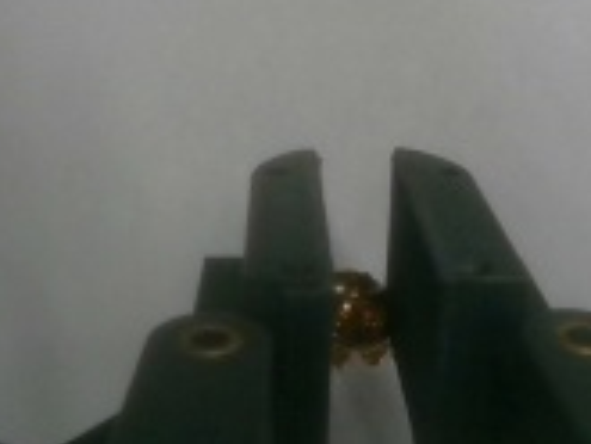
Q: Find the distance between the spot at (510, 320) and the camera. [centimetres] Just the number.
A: 7.0
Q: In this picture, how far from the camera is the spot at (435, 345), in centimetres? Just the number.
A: 7.3
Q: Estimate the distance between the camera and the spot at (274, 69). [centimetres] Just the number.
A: 15.1
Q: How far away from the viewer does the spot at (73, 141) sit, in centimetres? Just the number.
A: 14.4
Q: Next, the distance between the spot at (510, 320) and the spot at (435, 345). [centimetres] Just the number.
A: 0.7
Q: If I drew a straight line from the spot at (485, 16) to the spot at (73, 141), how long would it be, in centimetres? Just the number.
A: 8.6
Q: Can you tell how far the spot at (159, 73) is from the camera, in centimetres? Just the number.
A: 15.2
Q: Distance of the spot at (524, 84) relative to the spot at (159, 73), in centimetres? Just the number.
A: 7.1
